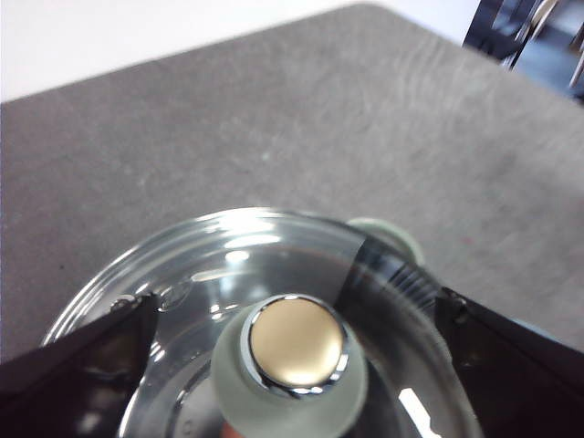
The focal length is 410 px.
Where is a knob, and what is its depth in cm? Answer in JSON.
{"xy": [294, 342], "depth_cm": 17.4}
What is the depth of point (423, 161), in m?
0.568
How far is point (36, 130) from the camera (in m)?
0.523
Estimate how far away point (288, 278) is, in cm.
28.5
